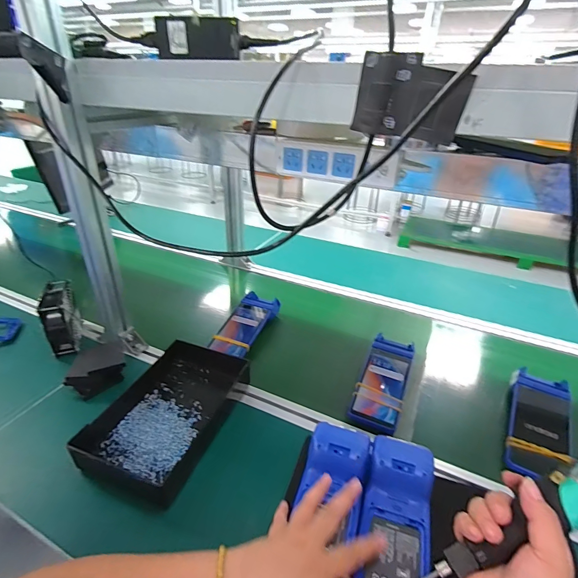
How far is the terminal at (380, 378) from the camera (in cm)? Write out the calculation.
Edges: (396, 341), (367, 430)
True span: about 17.2 cm
Span in the image = sqrt((396 - 367)^2 + (430 - 341)^2) = 94 px
Focal length: about 360 px
Depth = focal length * true span / span in the image = 360 * 17.2 / 94 = 65.9 cm
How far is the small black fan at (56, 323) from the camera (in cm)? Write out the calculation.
Edges: (48, 282), (71, 354)
True span: about 15.5 cm
Span in the image = sqrt((71 - 48)^2 + (354 - 282)^2) = 76 px
Depth = focal length * true span / span in the image = 360 * 15.5 / 76 = 73.4 cm
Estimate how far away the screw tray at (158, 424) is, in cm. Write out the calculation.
Edges: (201, 346), (111, 486)
True span: about 27.4 cm
Span in the image = sqrt((201 - 111)^2 + (486 - 346)^2) = 166 px
Depth = focal length * true span / span in the image = 360 * 27.4 / 166 = 59.4 cm
